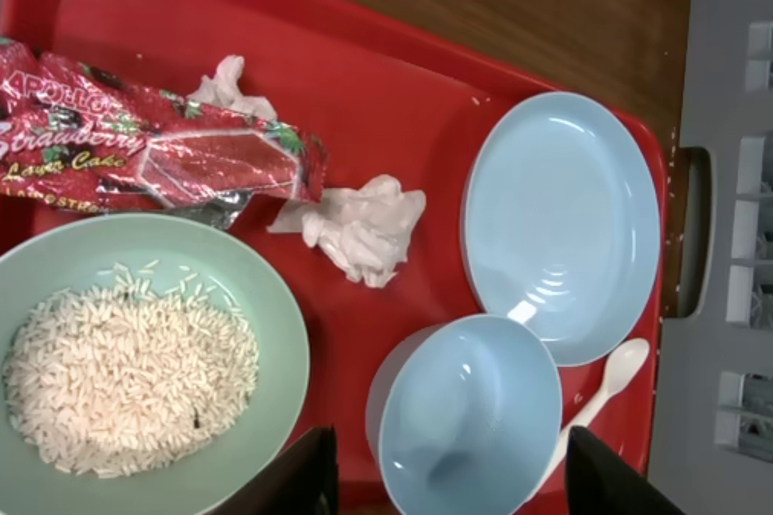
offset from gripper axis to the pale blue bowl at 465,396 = right: 7 mm, then down: 133 mm
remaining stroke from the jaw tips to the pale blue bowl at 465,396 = 177 mm
